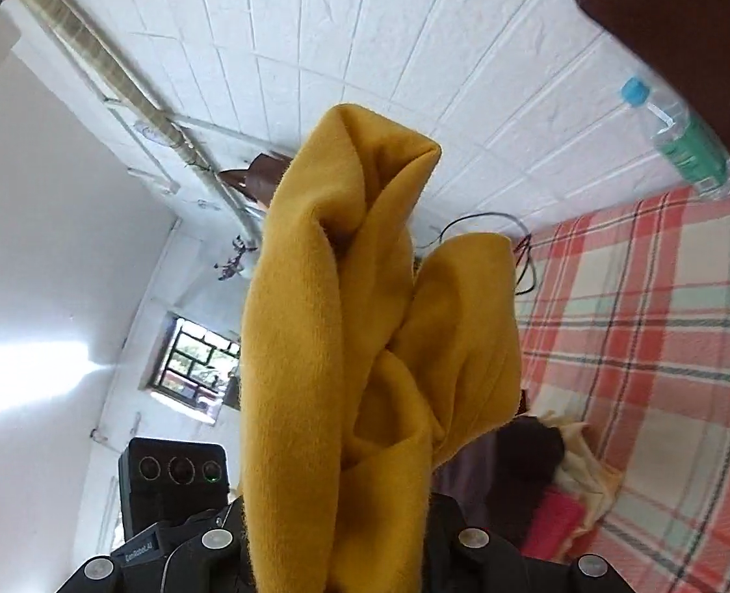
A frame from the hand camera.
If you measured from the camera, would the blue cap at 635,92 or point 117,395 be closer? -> blue cap at 635,92
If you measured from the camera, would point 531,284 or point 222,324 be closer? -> point 531,284
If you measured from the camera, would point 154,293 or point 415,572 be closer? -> point 415,572
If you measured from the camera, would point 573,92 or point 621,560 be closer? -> point 621,560
